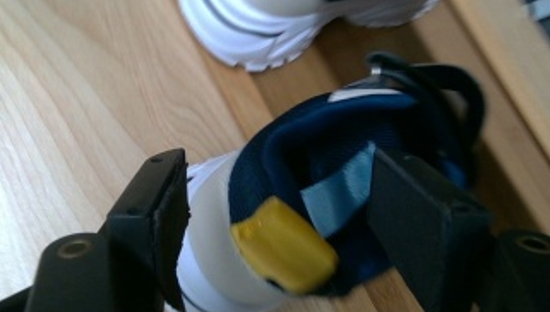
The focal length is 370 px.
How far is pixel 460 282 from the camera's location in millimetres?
74

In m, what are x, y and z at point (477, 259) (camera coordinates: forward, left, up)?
(0.073, -0.038, -0.019)

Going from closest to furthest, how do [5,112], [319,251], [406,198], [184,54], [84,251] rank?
1. [84,251]
2. [406,198]
3. [319,251]
4. [5,112]
5. [184,54]

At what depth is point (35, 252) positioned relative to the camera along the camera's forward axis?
180 mm

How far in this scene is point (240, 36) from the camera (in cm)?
20.8

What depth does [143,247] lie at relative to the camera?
0.07m

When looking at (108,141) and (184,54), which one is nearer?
(108,141)

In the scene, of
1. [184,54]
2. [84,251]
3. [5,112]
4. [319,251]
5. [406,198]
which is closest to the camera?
[84,251]

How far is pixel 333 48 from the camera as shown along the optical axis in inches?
10.45

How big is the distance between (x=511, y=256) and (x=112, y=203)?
184 mm

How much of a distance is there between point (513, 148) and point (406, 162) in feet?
0.83

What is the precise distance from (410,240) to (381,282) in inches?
6.54

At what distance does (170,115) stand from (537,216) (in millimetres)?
272

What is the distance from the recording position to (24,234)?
0.18 m

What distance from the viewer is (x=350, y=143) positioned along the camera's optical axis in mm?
130

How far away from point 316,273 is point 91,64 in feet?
0.59

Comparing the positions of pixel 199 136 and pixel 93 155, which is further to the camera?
pixel 199 136

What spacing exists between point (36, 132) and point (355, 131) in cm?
16.9

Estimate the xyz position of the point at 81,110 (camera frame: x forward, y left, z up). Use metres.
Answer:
(0.203, 0.110, 0.026)

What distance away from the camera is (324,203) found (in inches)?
5.03

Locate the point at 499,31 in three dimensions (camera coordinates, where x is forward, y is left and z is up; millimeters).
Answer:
(321, -186, 104)

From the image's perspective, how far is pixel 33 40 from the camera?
0.667 ft

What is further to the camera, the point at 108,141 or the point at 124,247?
the point at 108,141
